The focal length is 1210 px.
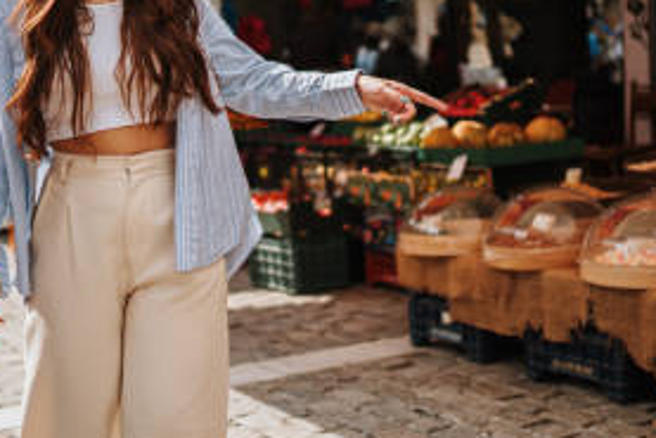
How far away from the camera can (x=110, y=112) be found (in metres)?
3.23

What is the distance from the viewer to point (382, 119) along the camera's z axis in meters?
9.58

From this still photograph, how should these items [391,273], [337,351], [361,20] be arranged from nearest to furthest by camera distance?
[337,351] → [391,273] → [361,20]

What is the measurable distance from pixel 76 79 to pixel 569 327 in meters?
3.48

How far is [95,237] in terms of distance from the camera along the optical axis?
3.25 meters

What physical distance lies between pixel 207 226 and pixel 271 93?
1.40 feet

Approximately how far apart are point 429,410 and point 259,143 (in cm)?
549

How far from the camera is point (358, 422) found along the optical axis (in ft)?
18.9

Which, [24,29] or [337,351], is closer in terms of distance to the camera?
[24,29]

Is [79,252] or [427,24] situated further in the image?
[427,24]

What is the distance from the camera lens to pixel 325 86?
3.29 metres

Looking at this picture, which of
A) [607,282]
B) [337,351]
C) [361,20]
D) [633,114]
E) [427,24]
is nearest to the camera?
[607,282]

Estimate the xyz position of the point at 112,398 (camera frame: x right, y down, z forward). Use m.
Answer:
(-0.60, 0.50, 3.39)

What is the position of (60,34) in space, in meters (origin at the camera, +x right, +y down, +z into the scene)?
(-0.72, -0.49, 3.20)

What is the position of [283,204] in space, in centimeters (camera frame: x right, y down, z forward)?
(-35, -11, 940)

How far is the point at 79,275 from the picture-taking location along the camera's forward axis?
3.27m

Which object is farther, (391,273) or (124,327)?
(391,273)

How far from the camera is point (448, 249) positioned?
6.74 m

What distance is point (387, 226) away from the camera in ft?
29.7

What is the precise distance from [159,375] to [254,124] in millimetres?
7975

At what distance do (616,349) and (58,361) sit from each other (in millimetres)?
3254

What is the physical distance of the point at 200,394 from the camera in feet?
10.8

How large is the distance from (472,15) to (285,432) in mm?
9628
